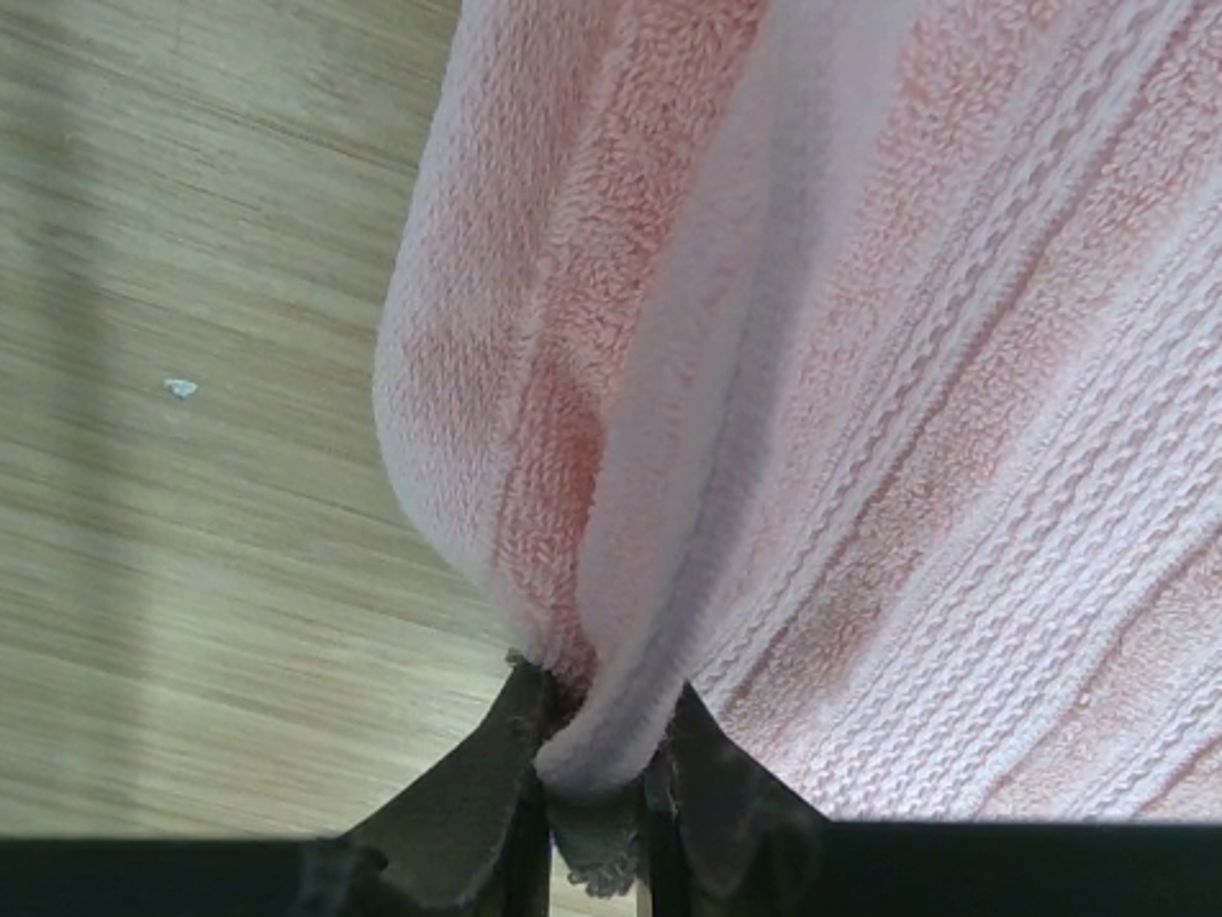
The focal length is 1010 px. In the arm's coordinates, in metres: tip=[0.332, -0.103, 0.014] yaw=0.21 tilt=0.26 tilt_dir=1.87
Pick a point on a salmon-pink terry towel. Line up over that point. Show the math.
Salmon-pink terry towel: at (912, 345)
Spot straight below the gripper: (603, 673)
Offset right in the image ~ 0.037 m
Offset up in the image ~ 0.052 m
Image right, in the arm's axes = (cos(yaw), sin(yaw)) = (cos(0.21), sin(0.21)) = (0.978, 0.208)
Image up, in the arm's axes = (-sin(yaw), cos(yaw)) = (-0.208, 0.978)
Move = offset right * image right + offset up * image up = 0.037 * (0.978, 0.208) + 0.052 * (-0.208, 0.978) = (0.025, 0.059) m
Goal = tip + move = (0.332, -0.103) + (0.025, 0.059) = (0.357, -0.044) m
Distance to move = sqrt(0.025**2 + 0.059**2) = 0.064 m
Lined up before moving (within 0.02 m)? 0.064 >= 0.02, so no
